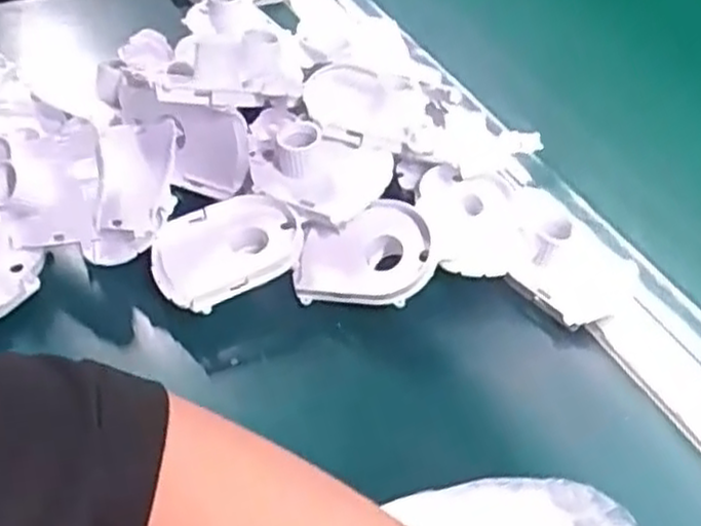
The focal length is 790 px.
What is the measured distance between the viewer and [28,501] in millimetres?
218

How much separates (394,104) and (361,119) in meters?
0.023

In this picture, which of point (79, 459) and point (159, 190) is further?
point (159, 190)

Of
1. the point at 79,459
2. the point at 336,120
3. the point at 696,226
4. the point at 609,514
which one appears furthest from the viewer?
the point at 696,226

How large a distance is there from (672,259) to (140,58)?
79.09 inches

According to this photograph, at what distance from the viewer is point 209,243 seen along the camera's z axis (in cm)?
47.4

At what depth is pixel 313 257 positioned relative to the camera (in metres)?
0.479

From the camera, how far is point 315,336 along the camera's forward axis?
1.501 ft

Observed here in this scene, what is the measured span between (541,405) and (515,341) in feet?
0.131

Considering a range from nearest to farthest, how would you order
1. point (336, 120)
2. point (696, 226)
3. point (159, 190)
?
point (159, 190)
point (336, 120)
point (696, 226)

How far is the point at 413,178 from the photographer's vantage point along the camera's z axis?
1.648 ft

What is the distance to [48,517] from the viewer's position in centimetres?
22.1

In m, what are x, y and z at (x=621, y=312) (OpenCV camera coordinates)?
(0.160, 0.029, 0.466)

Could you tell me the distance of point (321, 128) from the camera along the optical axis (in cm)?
48.6

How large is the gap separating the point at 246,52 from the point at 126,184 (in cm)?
12.5

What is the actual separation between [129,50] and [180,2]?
0.159 metres

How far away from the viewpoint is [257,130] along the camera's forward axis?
51.3 cm

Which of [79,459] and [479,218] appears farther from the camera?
[479,218]

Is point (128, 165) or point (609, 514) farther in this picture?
point (128, 165)

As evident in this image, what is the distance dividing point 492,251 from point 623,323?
8.8 centimetres

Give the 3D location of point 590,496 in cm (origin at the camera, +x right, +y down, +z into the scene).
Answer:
(9.5, 9.2, 31.2)

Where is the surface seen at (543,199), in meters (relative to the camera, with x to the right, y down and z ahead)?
(0.121, -0.039, 0.493)

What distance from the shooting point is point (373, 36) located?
2.004 ft
